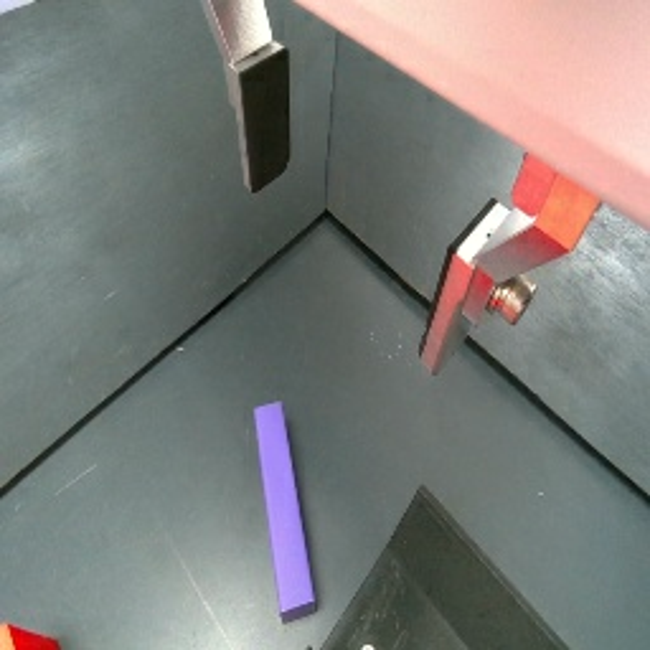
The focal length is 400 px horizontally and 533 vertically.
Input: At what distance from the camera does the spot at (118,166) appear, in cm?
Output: The spot at (118,166) sits about 30.5 centimeters away.
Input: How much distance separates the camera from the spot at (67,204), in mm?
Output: Estimated at 289 millimeters.
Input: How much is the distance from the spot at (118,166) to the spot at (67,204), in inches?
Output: Straight line: 1.7 inches.
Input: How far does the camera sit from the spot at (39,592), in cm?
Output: 25.2 centimeters from the camera.
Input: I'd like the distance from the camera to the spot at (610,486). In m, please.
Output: Somewhere near 0.286 meters.
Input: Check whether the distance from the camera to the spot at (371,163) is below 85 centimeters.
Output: Yes.
